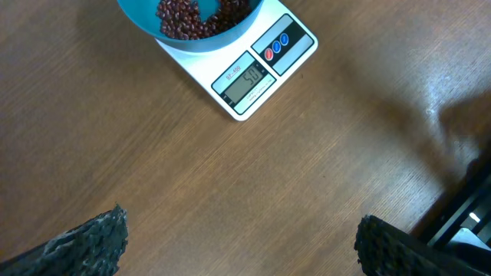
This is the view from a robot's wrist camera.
Robot, is the scale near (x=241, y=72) under 12 centimetres from your finger tips? Yes or no?
Answer: no
